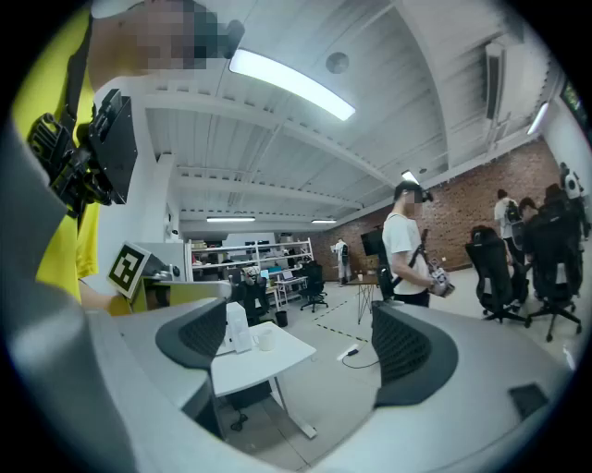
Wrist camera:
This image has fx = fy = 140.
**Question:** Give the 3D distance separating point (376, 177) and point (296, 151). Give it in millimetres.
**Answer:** 1909 mm

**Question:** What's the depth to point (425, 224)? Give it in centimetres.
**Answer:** 320.9 cm

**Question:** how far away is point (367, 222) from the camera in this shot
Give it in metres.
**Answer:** 4.750 m

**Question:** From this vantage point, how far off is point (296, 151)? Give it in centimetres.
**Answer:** 208.7 cm

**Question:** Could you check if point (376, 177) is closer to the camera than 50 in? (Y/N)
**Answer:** N

